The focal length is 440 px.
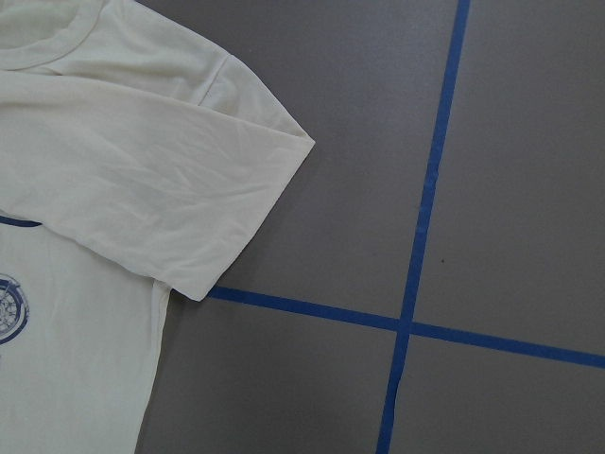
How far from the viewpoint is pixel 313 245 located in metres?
0.351

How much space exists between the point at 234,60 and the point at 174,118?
68mm

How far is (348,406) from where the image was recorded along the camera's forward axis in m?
0.345

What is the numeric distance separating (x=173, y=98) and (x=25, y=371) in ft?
0.796

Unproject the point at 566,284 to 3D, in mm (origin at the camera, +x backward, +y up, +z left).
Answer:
(-353, -47, -213)

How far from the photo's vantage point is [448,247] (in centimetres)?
35.2

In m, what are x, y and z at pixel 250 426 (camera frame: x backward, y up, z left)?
(-0.343, -0.157, 0.042)

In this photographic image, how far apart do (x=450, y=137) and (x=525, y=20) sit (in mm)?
118

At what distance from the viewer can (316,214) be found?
0.352m

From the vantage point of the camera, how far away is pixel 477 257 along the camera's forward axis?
352mm

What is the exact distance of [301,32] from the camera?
35.8 cm

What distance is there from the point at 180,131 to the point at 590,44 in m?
0.346

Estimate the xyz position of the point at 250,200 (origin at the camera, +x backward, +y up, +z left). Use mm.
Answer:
(-345, 19, 42)

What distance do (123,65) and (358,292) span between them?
264mm

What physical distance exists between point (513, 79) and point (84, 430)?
44.0 centimetres

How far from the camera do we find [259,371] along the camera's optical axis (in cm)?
34.5

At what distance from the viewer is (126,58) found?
35.4 centimetres

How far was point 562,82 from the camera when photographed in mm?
360
